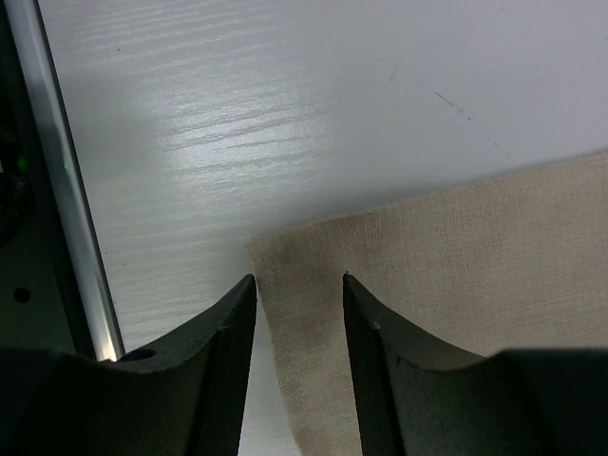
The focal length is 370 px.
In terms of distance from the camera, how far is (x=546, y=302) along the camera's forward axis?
166 mm

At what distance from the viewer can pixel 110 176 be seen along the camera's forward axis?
15.1cm

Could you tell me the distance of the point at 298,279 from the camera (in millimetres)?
159

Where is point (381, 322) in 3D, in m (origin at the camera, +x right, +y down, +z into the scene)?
(0.021, 0.024, 0.097)

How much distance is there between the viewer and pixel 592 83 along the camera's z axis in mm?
156

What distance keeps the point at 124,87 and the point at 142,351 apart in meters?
0.115

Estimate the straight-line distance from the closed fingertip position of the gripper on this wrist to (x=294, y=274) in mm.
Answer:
10

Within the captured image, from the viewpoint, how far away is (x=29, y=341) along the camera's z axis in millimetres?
150

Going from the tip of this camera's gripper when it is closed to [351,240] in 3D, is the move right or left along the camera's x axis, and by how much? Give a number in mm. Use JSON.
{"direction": "right", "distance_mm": 23}

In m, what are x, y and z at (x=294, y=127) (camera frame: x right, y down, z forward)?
(-0.003, -0.042, 0.152)

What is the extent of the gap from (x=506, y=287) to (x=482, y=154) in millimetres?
60

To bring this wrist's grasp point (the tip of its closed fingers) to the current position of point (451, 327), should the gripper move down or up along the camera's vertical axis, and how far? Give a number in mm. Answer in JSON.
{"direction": "down", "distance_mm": 23}

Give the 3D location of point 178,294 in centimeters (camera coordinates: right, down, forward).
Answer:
(-5.3, 2.8, 15.7)

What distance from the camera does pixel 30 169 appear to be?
0.138m

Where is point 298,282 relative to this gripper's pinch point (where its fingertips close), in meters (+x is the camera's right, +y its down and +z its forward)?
(0.000, 0.002, 0.010)

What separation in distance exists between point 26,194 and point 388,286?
14.8 cm

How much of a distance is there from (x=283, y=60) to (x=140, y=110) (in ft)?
0.201

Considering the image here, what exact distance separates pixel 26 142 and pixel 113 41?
0.169 feet

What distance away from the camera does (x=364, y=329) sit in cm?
9.6

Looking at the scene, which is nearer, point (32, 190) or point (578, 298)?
point (32, 190)

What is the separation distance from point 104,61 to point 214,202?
7.1 cm

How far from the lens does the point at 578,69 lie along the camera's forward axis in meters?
0.155

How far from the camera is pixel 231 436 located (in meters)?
0.096
